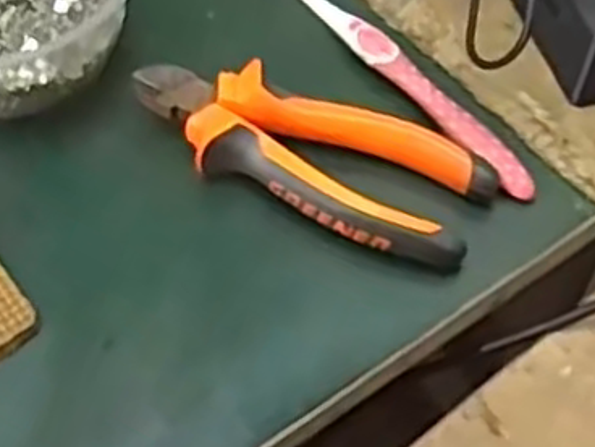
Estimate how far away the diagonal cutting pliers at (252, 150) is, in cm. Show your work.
Opposite edges: (148, 65), (486, 203)
Physical span across the line of sight ≈ 15.3 cm
Apparent span = sqrt((486 - 148)^2 + (203 - 65)^2) = 365 px
Focal length ≈ 1030 px
Depth = focal length * physical span / apparent span = 1030 * 15.3 / 365 = 43.2 cm
